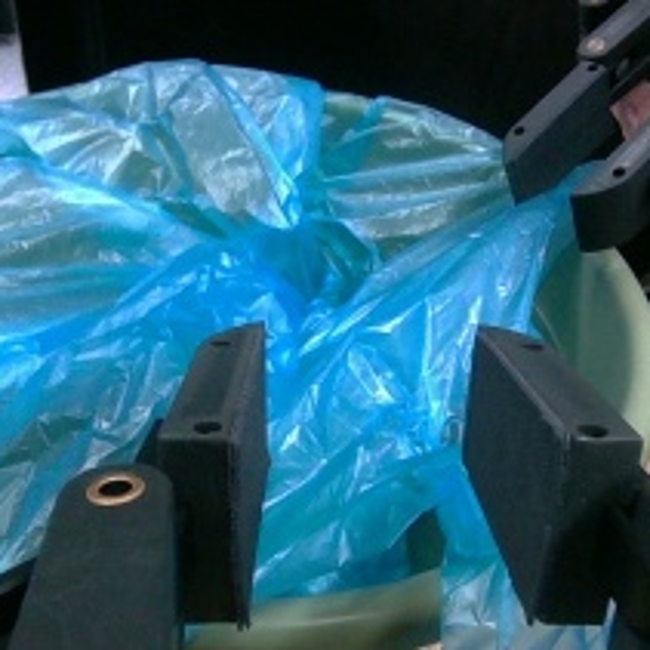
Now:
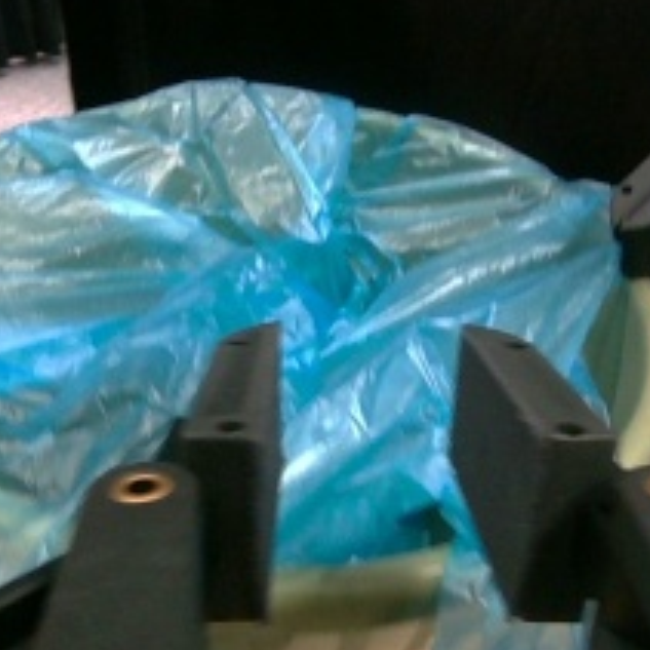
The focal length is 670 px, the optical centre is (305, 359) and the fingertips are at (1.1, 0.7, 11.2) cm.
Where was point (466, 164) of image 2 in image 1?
[440, 146]
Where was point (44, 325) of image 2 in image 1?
out of view
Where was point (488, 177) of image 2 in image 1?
[464, 159]
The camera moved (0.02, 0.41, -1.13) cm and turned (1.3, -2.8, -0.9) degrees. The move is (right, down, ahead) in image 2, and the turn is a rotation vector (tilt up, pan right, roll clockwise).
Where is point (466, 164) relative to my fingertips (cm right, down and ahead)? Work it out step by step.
Same point in image 1: (440, 146)
Lens distortion: small, but the shift is too small to rely on once the turn is undone
Depth by eye ≈ 24.5 cm
Right of the camera = (x − centre x) × depth / focal length = (466 − 305) × 24.5 / 670 = 5.9 cm
Down from the camera = (y − centre y) × depth / focal length = (164 − 359) × 24.5 / 670 = -7.1 cm
From the fingertips = (right, down, depth) − fingertips = (5.9, -7.1, 24.5) − (1.1, 0.7, 11.2) = (4.8, -7.8, 13.3) cm
Between the fingers? no
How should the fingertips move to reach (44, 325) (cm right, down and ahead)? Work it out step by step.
Same point in image 1: out of view, so can't triangulate
Depth by eye ≈ 15.7 cm
Right of the camera = (x − centre x) × depth / focal length = (44 − 305) × 15.7 / 670 = -6.1 cm
Down from the camera = (y − centre y) × depth / focal length = (325 − 359) × 15.7 / 670 = -0.8 cm
From the fingertips = (right, down, depth) − fingertips = (-6.1, -0.8, 15.7) − (1.1, 0.7, 11.2) = (-7.2, -1.5, 4.5) cm
Between the fingers? no
